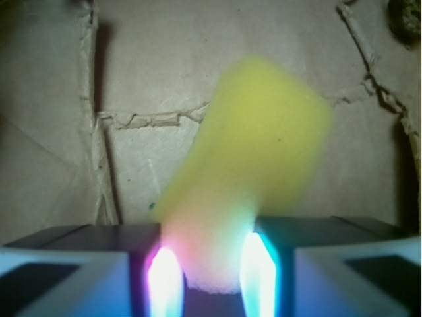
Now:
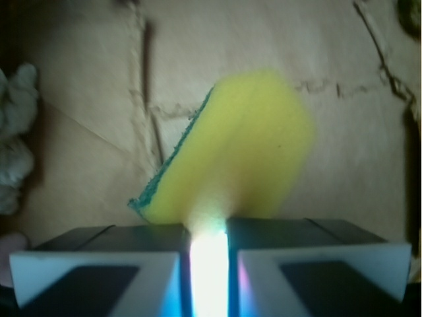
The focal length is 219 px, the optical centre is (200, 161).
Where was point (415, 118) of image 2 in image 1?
[406, 132]
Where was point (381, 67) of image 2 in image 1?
[366, 77]
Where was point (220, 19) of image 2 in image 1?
[186, 21]
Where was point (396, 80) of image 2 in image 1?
[384, 91]
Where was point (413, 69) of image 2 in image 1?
[403, 78]
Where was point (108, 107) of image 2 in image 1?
[55, 114]
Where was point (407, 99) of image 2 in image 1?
[397, 111]
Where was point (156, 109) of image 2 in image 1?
[109, 118]
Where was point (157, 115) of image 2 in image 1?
[109, 125]
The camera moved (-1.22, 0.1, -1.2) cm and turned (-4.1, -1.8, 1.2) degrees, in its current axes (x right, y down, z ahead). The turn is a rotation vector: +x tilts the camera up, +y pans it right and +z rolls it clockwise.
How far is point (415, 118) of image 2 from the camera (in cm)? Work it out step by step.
Match in image 1: (406, 132)
Lens distortion: too large to triangulate
Estimated depth ≈ 7.9 cm
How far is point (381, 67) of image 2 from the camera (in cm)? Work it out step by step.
Match in image 1: (366, 77)
Lens distortion: too large to triangulate
Estimated depth ≈ 8.6 cm
